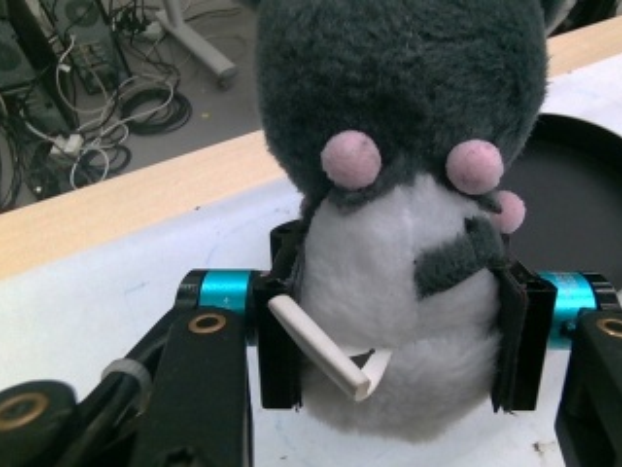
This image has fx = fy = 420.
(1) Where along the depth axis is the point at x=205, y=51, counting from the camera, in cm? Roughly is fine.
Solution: About 158 centimetres.
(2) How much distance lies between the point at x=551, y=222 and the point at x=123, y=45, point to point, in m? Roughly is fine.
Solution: Close to 1.81 metres.
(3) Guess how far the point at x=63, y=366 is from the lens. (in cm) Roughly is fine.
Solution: Somewhere near 25 centimetres.
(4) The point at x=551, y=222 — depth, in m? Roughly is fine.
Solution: It's about 0.30 metres away.
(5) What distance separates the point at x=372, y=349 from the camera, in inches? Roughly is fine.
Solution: 3 inches.
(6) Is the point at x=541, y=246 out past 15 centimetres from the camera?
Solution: Yes
